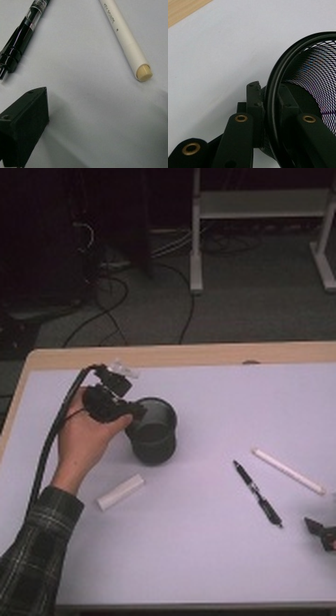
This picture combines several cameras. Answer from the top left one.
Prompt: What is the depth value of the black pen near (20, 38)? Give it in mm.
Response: 128 millimetres.

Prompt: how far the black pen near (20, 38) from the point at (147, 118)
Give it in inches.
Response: 4.6 inches.

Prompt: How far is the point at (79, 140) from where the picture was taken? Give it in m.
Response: 0.096 metres.

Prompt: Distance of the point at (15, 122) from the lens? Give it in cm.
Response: 5.7 centimetres.

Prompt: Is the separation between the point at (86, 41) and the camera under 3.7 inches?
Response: No.

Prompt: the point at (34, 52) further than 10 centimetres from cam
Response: Yes.

